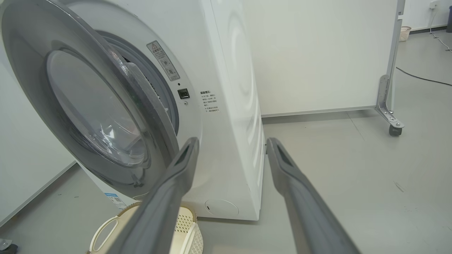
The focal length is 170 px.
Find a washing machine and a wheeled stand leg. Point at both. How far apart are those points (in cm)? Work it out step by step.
Washing machine: pixel (140, 56), depth ≈ 34.4 cm
Wheeled stand leg: pixel (396, 126), depth ≈ 73.6 cm
Gap across the image ≈ 92.6 cm
Depth gap = 73.6 − 34.4 = 39.2 cm
Straight-line distance = √(gap across the image² + depth gap²) = √(92.6² + 39.2²) = 100.6 cm
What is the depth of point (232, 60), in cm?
38.5
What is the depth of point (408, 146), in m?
0.693
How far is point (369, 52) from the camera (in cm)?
73.1
